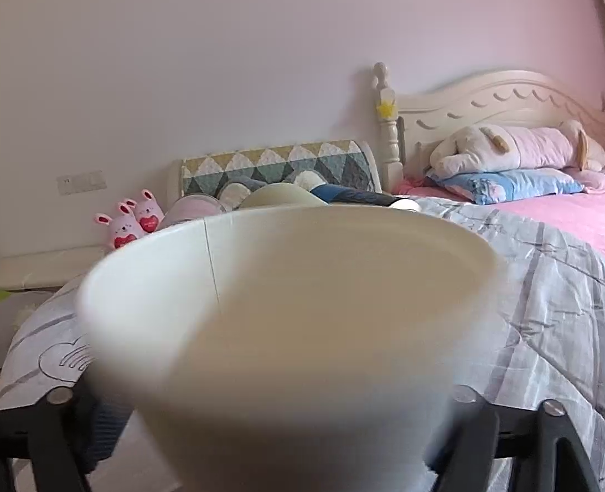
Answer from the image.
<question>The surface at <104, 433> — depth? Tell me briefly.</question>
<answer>Close to 67 millimeters.</answer>
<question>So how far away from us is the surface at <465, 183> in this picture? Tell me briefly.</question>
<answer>1077 millimeters from the camera.</answer>
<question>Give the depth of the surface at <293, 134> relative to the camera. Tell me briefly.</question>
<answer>Roughly 1300 millimeters from the viewpoint.</answer>
